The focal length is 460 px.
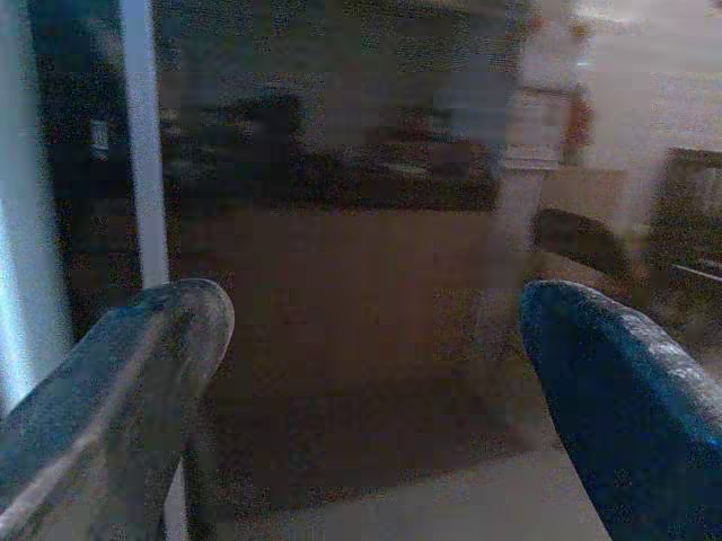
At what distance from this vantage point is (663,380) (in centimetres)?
6.2

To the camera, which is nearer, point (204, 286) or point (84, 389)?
point (84, 389)

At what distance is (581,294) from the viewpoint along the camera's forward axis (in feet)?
0.284

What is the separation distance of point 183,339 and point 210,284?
2.1cm

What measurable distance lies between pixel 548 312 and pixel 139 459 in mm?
73

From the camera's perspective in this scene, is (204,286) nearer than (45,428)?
No

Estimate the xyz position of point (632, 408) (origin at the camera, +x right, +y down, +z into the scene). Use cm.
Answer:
(3.7, 2.0, 6.3)

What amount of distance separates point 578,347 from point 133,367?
69mm

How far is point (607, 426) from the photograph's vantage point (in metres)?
0.067

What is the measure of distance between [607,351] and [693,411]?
0.014m

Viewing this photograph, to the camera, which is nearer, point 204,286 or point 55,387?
point 55,387

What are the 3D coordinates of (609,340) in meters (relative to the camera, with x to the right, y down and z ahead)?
(0.039, 0.012, 0.072)

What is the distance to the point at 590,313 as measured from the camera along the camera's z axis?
7.9cm

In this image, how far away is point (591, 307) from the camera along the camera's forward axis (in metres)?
0.081

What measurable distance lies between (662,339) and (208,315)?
7.5 cm

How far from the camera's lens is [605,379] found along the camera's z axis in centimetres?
6.8

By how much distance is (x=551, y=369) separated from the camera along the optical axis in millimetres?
83

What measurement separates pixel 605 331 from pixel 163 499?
0.073m

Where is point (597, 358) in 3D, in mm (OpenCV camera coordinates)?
(37, 15, 72)

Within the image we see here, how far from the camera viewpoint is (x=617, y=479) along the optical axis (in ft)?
0.216

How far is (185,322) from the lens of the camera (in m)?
0.075
